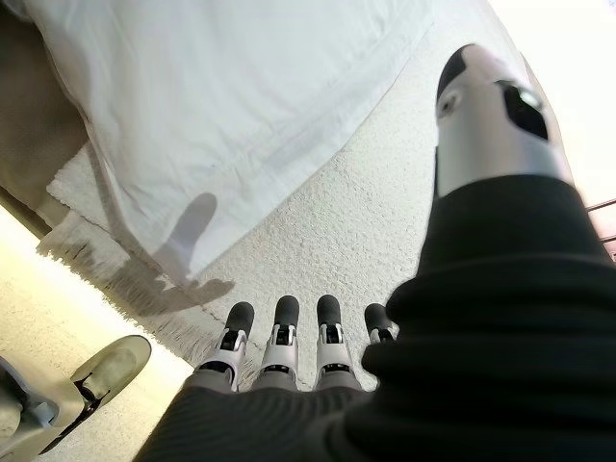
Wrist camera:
[request] Now find how far the cover at pixel column 221, row 125 is from point column 116, row 18. Report lengths in inches. A rough figure will do.
[reply] 4 in
[request] Tell me how far it is between point column 221, row 247 and point column 40, row 68. Report lengths in inches. A rough figure will do.
[reply] 10 in
[request] Camera-to-cover at pixel column 221, row 125 range (inches)? A rough figure will do.
[reply] 11 in
